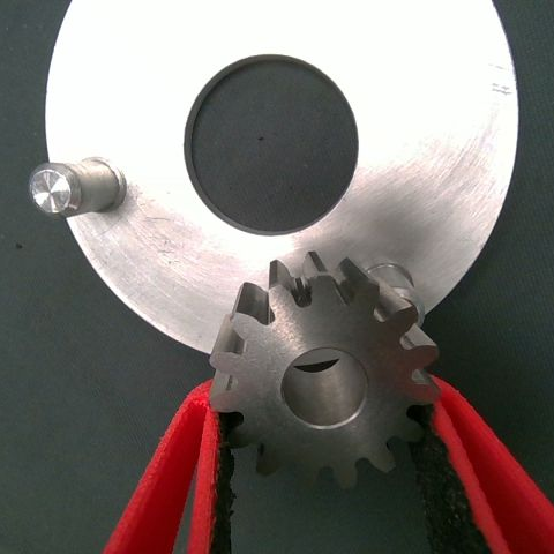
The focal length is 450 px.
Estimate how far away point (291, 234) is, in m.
0.14
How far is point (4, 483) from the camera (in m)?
0.18
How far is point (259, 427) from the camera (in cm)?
7.9
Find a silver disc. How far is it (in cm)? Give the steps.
Position in the image: (423, 72)
Opposite edges: (126, 175), (509, 175)
Apparent size = 509 - 126 = 383 px
True size: about 11.2 cm
Depth = focal length * true size / apparent size = 450 * 11.2 / 383 = 13.2 cm
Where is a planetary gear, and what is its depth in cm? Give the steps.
Position in the image: (328, 401)
Opposite edges: (214, 350), (437, 388)
Apparent size = sqrt((437 - 214)^2 + (388 - 350)^2) = 226 px
True size: about 4.0 cm
Depth = focal length * true size / apparent size = 450 * 4.0 / 226 = 8.0 cm
